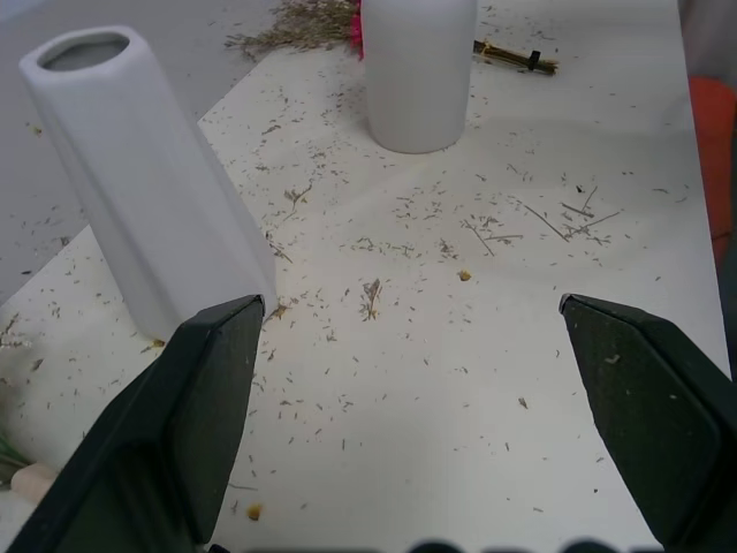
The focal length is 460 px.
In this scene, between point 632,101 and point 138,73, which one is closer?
point 138,73

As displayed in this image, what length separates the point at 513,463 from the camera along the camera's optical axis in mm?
191

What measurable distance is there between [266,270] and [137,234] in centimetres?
7.1

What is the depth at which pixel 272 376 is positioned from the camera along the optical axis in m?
0.226

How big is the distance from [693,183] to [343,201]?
0.234 meters

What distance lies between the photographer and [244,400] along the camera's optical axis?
92 mm

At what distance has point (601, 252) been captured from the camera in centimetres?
26.4

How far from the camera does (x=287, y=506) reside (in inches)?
7.35

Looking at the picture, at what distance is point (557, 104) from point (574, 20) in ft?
0.585

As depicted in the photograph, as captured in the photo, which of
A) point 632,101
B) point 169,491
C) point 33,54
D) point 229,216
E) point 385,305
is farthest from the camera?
point 632,101

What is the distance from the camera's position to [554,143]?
33.6cm

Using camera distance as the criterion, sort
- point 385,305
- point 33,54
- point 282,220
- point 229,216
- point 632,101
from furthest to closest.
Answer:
point 632,101, point 282,220, point 385,305, point 229,216, point 33,54

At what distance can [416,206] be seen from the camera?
30.0 centimetres

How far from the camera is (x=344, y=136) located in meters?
0.358

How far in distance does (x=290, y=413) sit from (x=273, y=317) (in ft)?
0.189

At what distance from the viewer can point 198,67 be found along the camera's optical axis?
45.4 centimetres

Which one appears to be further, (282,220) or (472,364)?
(282,220)

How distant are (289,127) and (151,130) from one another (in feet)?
0.741

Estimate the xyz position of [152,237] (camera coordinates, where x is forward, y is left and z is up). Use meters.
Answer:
(0.179, 0.085, 0.017)

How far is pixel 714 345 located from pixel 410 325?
149mm

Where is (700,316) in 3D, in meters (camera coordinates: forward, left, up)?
(0.231, -0.172, -0.019)

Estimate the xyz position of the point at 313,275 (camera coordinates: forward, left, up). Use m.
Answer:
(0.267, 0.032, 0.002)

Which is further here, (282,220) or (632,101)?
(632,101)
